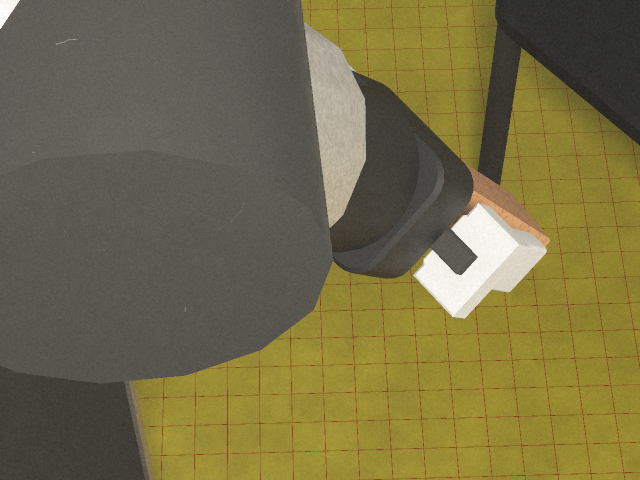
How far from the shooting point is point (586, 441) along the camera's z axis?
5.999 feet

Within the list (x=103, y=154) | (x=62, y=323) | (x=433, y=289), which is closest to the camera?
(x=103, y=154)

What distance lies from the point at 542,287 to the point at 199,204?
1619mm

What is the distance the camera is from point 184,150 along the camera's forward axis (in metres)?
0.341

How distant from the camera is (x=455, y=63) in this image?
2144mm

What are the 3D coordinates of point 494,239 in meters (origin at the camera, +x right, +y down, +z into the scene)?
(0.059, 0.000, 0.538)

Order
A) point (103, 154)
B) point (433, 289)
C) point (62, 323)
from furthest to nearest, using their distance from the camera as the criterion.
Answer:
point (433, 289) → point (62, 323) → point (103, 154)

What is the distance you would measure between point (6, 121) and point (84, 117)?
0.060 ft

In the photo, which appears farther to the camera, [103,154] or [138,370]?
[138,370]

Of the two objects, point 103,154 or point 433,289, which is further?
point 433,289

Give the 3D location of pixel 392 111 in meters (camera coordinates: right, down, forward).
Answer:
(0.023, -0.041, 0.506)

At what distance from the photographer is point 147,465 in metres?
1.294

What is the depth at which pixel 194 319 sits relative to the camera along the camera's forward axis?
0.396m

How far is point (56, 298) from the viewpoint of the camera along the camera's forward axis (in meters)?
0.381

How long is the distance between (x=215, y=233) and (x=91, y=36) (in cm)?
5.3

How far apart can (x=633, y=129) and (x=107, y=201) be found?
1.215 m

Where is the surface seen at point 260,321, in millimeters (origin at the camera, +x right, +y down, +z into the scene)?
(-15, 20, 399)

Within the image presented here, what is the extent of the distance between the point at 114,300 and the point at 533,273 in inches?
63.10

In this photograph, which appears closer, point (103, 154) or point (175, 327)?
point (103, 154)

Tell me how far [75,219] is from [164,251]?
2.4 centimetres

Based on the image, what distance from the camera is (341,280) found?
1.951 metres

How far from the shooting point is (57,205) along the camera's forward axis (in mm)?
350

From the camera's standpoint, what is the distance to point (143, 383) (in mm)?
1872
